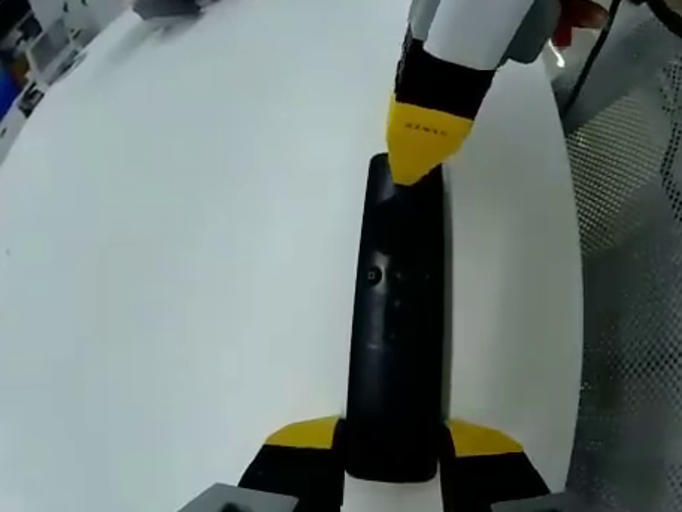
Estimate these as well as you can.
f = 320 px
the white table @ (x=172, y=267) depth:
17 cm.
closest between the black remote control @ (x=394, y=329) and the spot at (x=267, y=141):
The black remote control @ (x=394, y=329).
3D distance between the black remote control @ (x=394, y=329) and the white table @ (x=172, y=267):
14 cm.
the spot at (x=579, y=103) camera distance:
16 cm.
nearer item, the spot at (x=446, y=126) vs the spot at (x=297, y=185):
The spot at (x=446, y=126).
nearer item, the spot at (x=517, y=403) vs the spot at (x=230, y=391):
The spot at (x=517, y=403).
